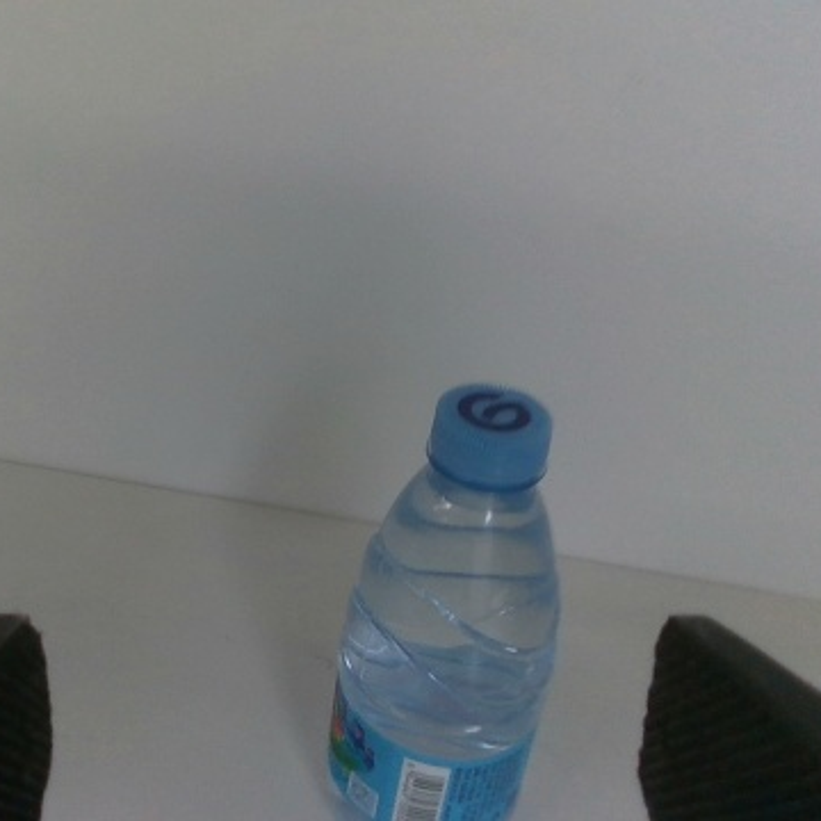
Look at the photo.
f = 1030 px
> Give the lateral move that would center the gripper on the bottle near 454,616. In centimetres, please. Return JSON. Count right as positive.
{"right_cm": 3.9}
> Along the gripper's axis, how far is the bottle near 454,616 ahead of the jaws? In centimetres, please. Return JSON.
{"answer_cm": 16.7}
